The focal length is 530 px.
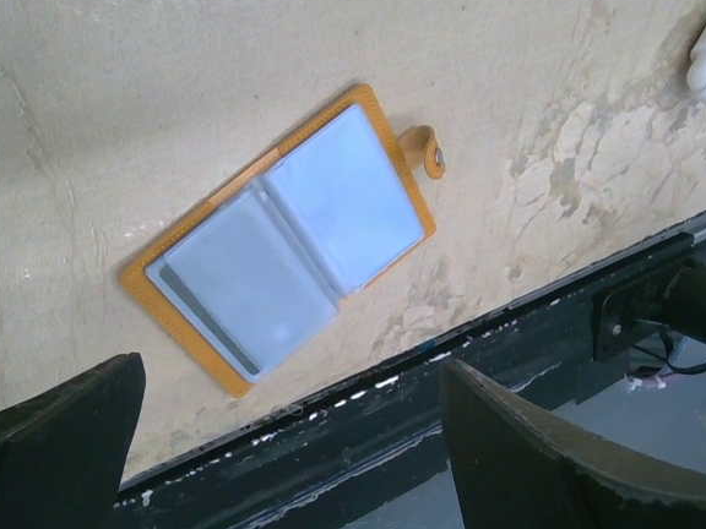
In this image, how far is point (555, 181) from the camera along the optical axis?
0.38 m

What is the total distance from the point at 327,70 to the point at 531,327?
10.29 inches

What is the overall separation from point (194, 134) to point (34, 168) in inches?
2.74

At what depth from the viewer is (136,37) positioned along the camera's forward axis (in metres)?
0.22

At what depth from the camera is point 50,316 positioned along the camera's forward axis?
0.773 ft

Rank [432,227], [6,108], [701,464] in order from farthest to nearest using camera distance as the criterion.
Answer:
[701,464], [432,227], [6,108]

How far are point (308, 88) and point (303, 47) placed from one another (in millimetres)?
19

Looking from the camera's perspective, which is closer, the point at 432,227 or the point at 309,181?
the point at 309,181

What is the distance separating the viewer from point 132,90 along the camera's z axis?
222 millimetres

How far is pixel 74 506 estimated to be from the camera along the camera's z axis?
3.91 inches

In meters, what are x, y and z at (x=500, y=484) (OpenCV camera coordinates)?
(0.028, 0.042, 0.100)

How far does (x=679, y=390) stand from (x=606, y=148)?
1.129 ft

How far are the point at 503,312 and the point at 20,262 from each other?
32.6cm

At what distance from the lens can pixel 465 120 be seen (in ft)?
1.05

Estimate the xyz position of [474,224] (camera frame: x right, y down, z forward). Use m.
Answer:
(0.080, -0.026, 0.356)

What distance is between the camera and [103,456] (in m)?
0.11

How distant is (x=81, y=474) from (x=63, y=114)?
0.17 meters

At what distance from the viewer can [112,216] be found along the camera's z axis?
9.24 inches

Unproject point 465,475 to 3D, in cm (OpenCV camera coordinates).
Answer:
(2.6, 4.9, 12.2)

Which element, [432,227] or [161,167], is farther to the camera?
[432,227]

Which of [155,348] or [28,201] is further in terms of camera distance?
[155,348]

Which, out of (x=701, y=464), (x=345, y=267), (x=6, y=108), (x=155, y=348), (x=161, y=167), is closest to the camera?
(x=6, y=108)

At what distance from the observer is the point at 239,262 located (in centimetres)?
26.5
